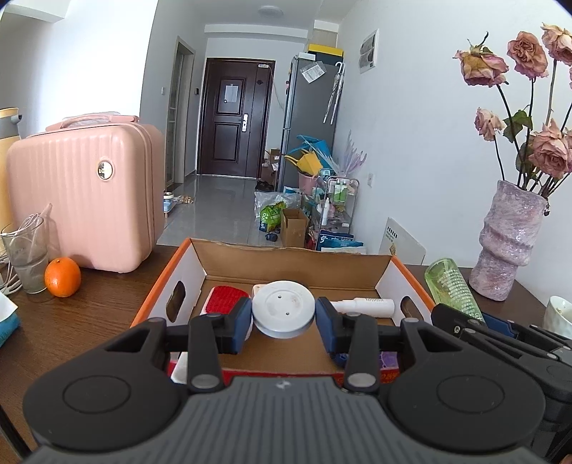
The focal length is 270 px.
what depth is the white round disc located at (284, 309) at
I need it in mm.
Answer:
around 142 mm
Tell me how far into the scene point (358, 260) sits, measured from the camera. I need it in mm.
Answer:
around 410 mm
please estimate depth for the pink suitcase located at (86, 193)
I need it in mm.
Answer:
around 304 mm
